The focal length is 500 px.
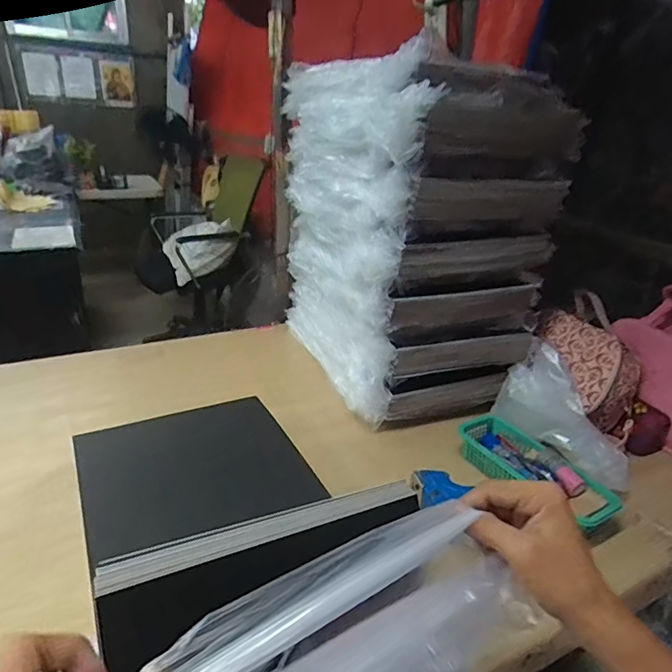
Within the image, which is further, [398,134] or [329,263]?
[329,263]

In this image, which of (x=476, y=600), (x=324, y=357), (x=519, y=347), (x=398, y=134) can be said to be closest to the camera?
(x=476, y=600)

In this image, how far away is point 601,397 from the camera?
2.681 ft

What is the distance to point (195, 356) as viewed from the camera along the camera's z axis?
1043mm

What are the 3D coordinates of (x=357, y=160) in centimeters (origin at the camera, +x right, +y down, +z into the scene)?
(3.3, -27.2, 77.6)

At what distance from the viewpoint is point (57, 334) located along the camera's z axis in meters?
2.493

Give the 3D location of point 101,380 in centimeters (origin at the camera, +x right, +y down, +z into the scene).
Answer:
(-45.3, 8.6, 96.2)

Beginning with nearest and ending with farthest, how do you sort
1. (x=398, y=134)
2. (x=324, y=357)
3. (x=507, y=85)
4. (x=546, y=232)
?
(x=398, y=134) → (x=507, y=85) → (x=546, y=232) → (x=324, y=357)

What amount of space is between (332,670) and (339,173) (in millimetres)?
716

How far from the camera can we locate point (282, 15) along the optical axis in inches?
86.57

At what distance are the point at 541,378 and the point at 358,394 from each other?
0.326 m

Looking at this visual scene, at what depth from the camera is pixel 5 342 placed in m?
2.328

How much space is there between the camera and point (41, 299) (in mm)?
2406

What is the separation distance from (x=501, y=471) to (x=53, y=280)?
2366mm

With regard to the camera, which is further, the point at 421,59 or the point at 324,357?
the point at 324,357

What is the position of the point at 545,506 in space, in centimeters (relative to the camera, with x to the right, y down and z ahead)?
(13.9, 11.3, 33.1)

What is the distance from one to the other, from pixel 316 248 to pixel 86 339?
2.020 m

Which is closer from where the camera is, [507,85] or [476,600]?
[476,600]

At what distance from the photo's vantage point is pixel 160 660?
0.230 m

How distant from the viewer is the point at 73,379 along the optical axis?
95.6 cm

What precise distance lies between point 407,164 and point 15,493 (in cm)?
68.6

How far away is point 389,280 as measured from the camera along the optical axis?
2.375 feet

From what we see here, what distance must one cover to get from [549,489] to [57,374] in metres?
0.942
